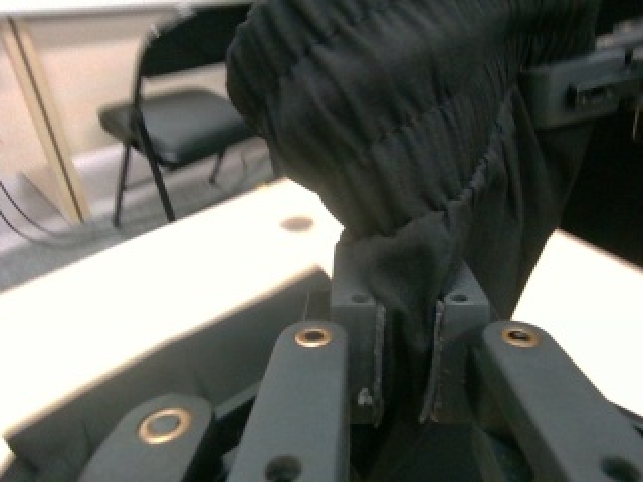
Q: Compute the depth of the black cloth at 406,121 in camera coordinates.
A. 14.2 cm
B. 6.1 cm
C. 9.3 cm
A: C
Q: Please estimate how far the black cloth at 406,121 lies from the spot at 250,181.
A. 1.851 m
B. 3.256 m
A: A
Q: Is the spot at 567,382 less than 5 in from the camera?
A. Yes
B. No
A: A
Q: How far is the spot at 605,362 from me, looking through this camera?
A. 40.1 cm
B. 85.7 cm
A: A
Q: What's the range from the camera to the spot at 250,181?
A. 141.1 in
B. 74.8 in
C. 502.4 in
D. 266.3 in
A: B
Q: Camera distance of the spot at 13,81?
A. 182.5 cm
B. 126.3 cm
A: B
